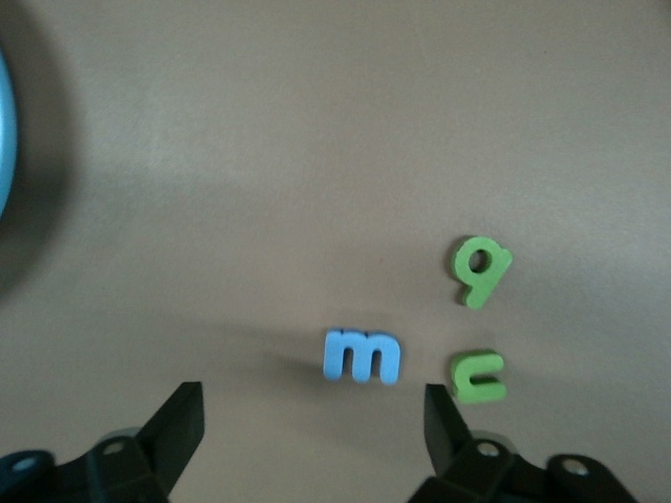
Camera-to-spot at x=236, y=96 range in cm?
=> 19 centimetres
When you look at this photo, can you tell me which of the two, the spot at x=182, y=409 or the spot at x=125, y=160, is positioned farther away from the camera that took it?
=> the spot at x=125, y=160
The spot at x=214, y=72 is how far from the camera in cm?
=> 19 centimetres
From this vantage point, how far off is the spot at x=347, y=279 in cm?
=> 20 centimetres
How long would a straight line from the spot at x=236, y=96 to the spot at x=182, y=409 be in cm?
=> 14 centimetres
